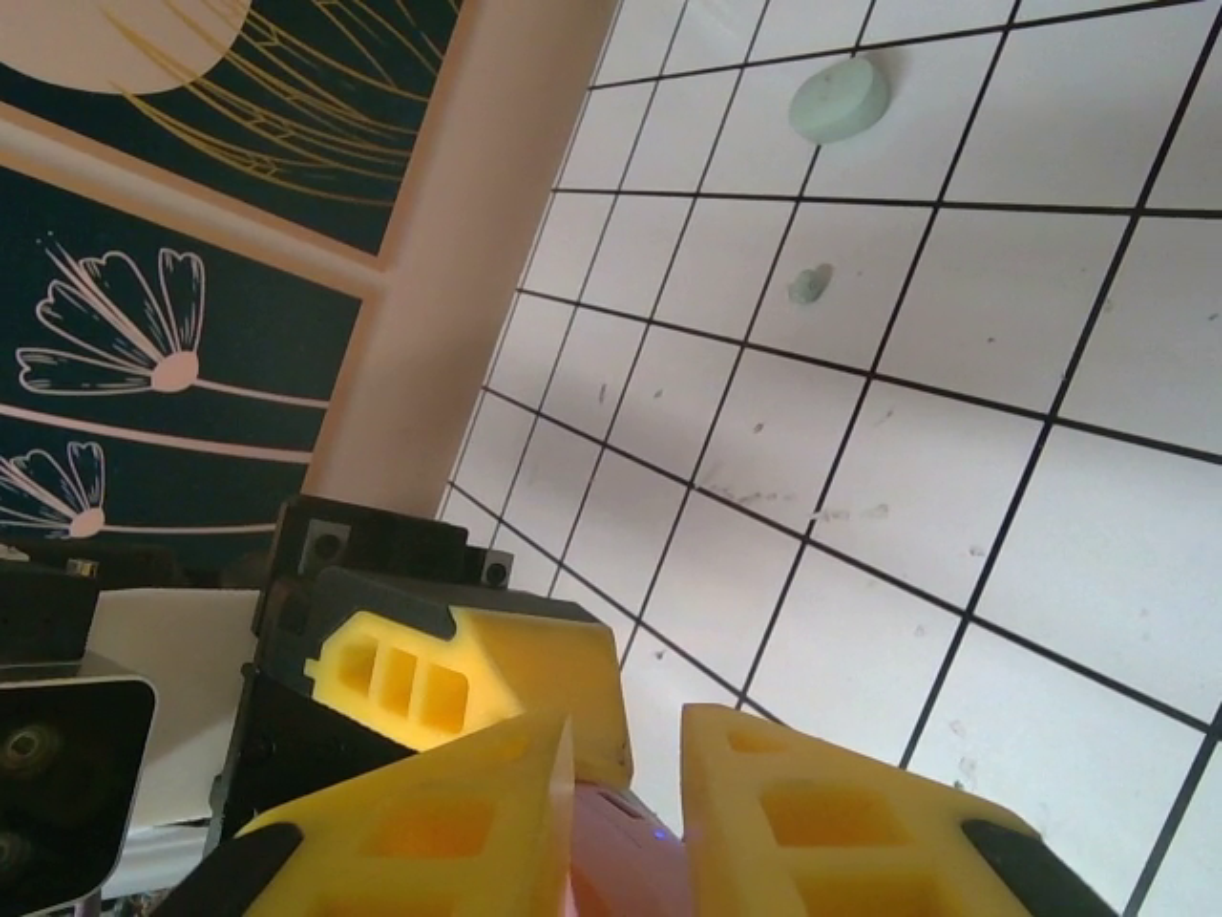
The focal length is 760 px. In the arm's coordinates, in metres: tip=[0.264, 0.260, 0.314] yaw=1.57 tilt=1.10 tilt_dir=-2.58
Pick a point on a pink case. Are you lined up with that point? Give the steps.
Pink case: pixel (640, 862)
Where the gripper would land if lowered vertically: (1200, 755)
Gap right in the image: about -0.003 m
Gap up in the image: about -0.014 m
Image right, in the arm's axes = (cos(yaw), sin(yaw)) = (cos(1.57), sin(1.57)) = (0.001, 1.000)
Image up, in the arm's axes = (-sin(yaw), cos(yaw)) = (-1.000, 0.001)
Move = gap right * image right + gap up * image up = -0.003 * (0.001, 1.000) + (-0.014) * (-1.000, 0.001) = (0.014, -0.003) m
Target = tip + move = (0.264, 0.260) + (0.014, -0.003) = (0.278, 0.257) m
Length of the move = sqrt(0.014^2 + (-0.003)^2) = 0.014 m
Lined up (within 0.02 m)? 0.014 < 0.02, so yes
